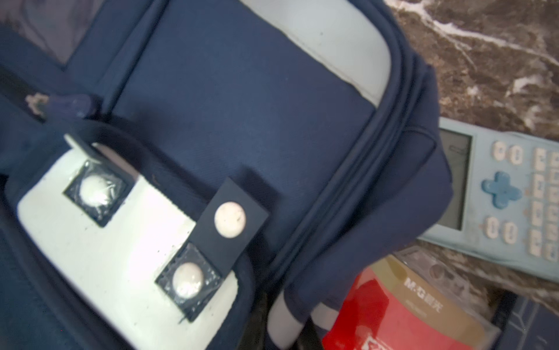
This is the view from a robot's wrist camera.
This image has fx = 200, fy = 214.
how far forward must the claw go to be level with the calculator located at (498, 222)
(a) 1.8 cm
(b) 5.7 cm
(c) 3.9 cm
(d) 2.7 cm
c
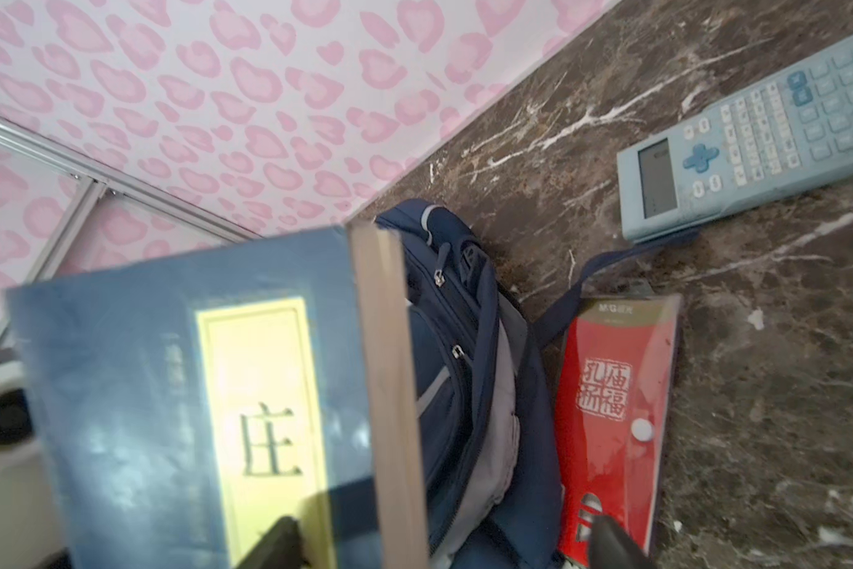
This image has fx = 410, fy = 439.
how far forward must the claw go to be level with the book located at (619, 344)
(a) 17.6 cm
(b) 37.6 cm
a
